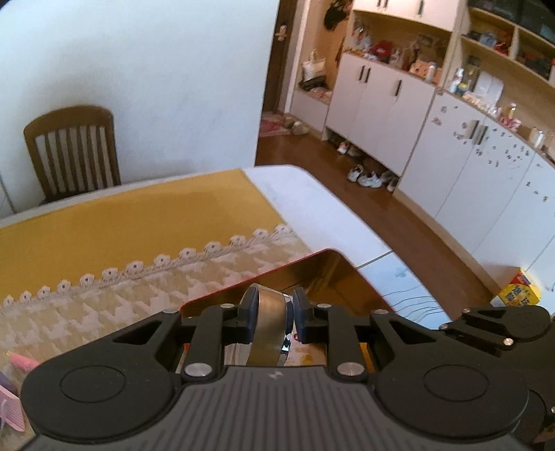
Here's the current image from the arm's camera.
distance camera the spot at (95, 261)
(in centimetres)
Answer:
28.1 cm.
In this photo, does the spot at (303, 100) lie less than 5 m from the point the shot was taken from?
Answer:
Yes.
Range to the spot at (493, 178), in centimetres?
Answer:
119.2 cm.
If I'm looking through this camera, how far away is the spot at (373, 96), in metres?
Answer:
1.821 m.
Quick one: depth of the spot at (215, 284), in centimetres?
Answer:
29.7 cm.
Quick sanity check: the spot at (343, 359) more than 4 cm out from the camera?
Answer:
Yes.
